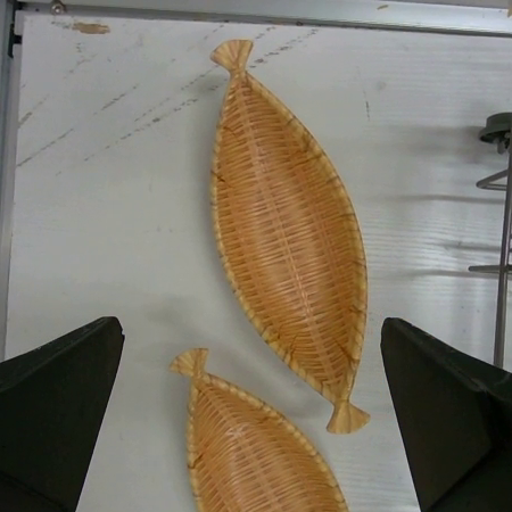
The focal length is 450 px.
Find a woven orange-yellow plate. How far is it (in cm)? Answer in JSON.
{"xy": [264, 488], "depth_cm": 36.0}
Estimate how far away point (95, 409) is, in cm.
12.5
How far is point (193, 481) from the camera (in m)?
0.333
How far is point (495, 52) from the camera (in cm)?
36.7
